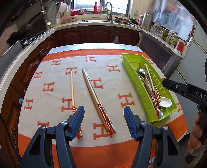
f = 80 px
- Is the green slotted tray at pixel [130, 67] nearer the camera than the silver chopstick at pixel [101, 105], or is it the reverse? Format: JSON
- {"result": "silver chopstick"}
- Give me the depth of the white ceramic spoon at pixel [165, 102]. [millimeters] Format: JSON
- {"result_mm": 213}
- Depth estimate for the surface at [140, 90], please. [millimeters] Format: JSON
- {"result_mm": 236}
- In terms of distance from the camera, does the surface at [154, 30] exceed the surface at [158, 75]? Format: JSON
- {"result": true}
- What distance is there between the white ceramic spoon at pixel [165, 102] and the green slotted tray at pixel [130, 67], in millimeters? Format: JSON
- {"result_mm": 184}
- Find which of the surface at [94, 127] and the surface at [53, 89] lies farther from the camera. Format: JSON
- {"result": "surface at [53, 89]"}
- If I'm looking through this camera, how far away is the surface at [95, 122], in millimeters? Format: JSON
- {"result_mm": 190}
